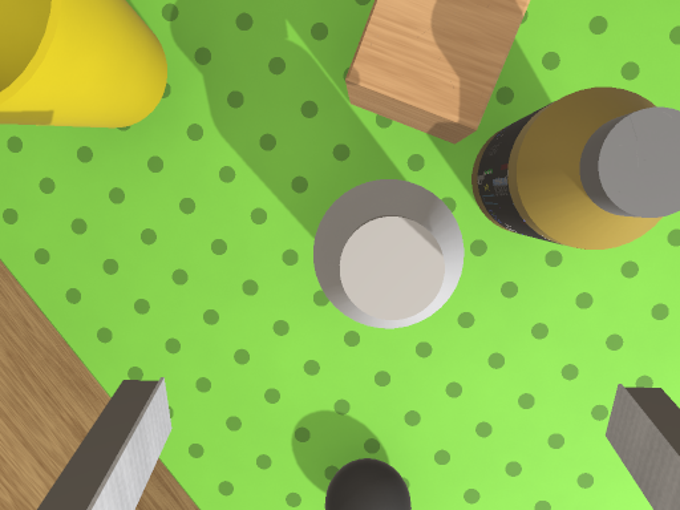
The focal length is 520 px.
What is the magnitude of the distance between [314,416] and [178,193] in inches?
5.41

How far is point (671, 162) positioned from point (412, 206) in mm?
73

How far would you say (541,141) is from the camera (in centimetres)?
17.0

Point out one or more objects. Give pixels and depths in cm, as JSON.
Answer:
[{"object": "ball", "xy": [367, 488], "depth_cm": 24.2}, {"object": "bottle", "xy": [388, 254], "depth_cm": 14.7}, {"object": "cube", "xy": [433, 61], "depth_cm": 19.9}, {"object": "cup", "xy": [77, 64], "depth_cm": 17.3}]

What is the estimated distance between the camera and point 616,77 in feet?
0.813

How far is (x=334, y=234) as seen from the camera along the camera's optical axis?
0.564 ft

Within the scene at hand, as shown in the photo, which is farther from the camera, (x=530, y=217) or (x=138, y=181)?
(x=138, y=181)

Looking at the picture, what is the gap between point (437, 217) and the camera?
17.1cm

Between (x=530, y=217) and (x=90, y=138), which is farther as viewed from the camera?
(x=90, y=138)

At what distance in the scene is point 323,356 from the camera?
272mm

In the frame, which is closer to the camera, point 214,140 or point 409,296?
point 409,296

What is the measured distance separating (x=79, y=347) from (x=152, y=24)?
0.173m

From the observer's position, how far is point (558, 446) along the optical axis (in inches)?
10.62

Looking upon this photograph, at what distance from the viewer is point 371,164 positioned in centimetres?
25.9

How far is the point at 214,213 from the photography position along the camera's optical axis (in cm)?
26.7

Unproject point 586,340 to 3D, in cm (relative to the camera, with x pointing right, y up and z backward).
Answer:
(12.5, -4.4, -26.3)

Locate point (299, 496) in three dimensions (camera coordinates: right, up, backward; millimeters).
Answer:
(-22, -132, -282)

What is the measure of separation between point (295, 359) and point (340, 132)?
120 millimetres
